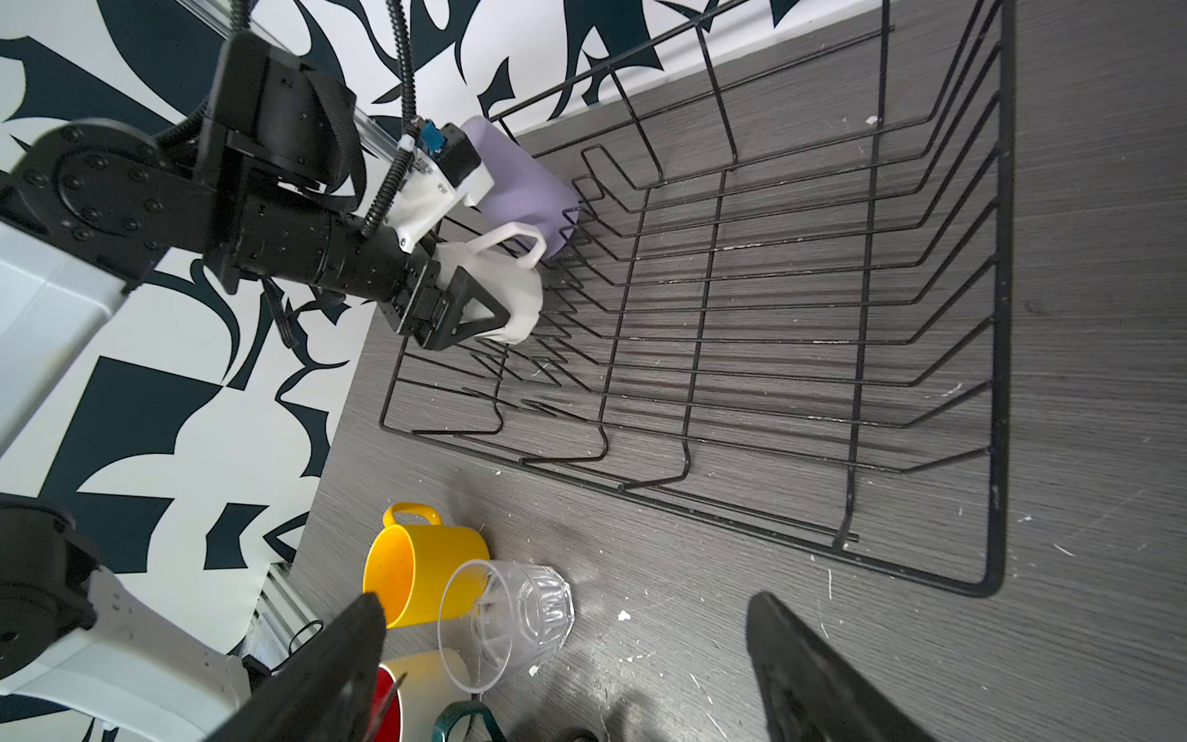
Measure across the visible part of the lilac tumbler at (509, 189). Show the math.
Physical size ≈ 6.9 cm
Edge pixels: (486, 218), (534, 159)
Size in the image = √((534 − 486)² + (218 − 159)²) = 76 px
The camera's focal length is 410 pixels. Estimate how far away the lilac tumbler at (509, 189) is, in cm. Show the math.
Depth = focal length × physical size / size in the image = 410 × 6.9 / 76 = 37.2 cm
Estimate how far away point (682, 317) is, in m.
0.372
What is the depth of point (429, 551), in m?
0.366
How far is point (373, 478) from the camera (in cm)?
58.5
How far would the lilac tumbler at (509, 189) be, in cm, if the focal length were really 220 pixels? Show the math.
Depth = focal length × physical size / size in the image = 220 × 6.9 / 76 = 20.0 cm
